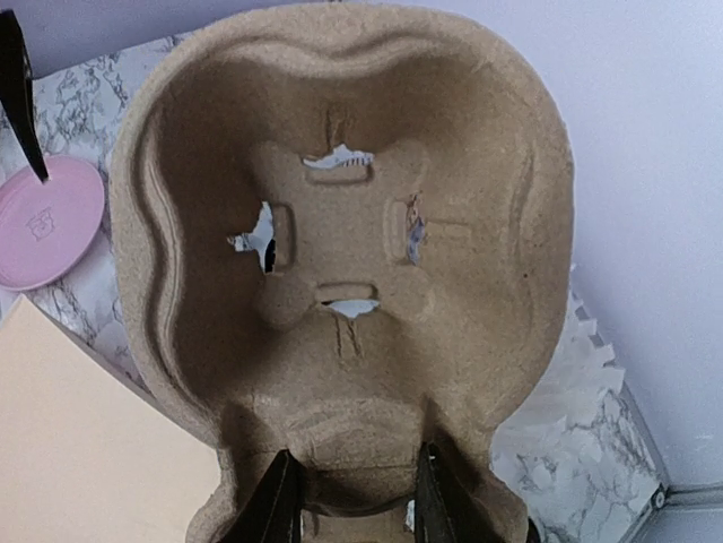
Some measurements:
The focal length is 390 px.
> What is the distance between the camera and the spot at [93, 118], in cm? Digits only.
48.2
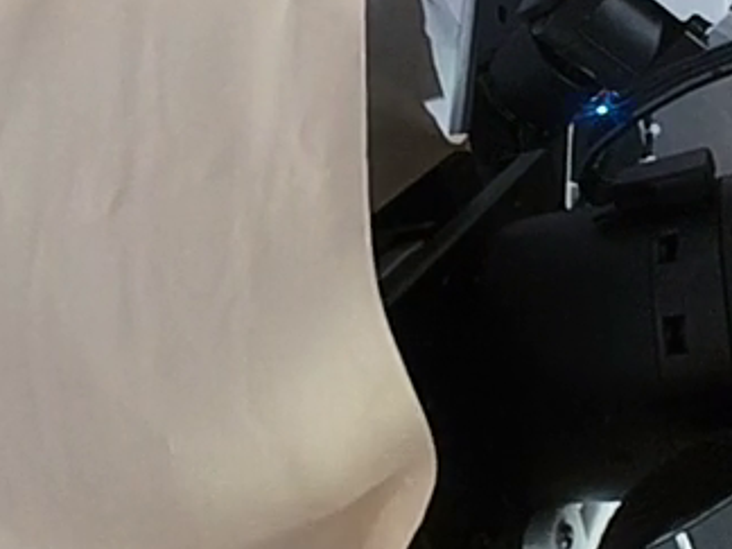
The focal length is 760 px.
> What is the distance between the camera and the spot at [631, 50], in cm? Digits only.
34.3
